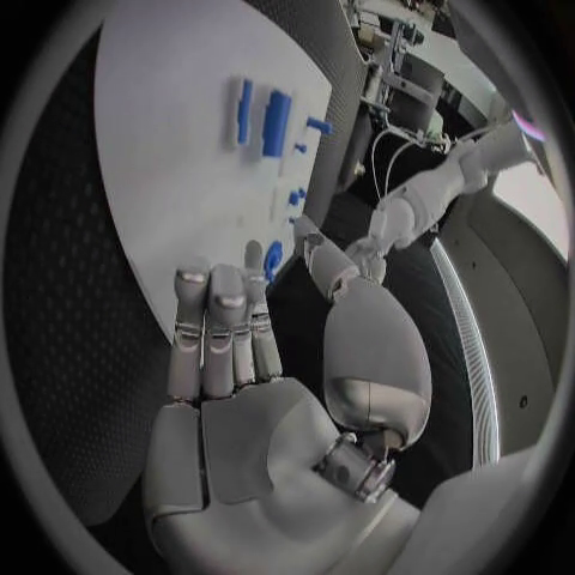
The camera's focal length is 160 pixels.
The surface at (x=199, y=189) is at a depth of 126 millimetres.
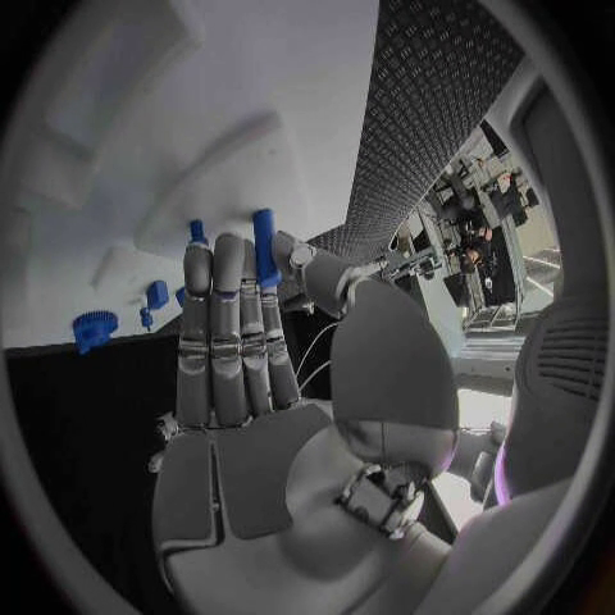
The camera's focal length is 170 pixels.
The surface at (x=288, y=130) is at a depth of 72 millimetres.
